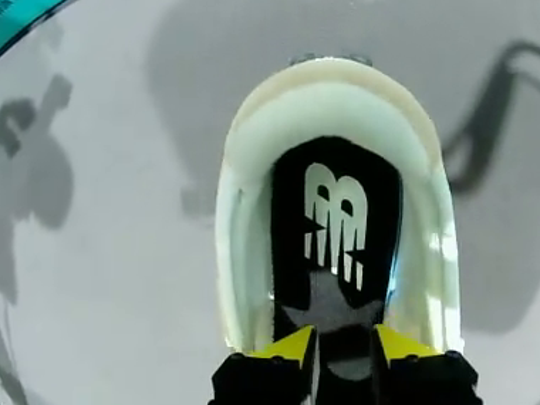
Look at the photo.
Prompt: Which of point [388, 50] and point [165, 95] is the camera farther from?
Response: Point [165, 95] is further.

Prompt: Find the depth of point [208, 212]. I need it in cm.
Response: I'd say 18.5 centimetres.

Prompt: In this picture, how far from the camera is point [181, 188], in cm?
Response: Point [181, 188] sits about 18.6 centimetres away.

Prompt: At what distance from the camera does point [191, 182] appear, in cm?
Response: The depth is 18.4 centimetres.

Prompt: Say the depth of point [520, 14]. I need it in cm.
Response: Depth: 12.9 centimetres.

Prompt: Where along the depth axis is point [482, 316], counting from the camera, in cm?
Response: The depth is 16.2 centimetres.

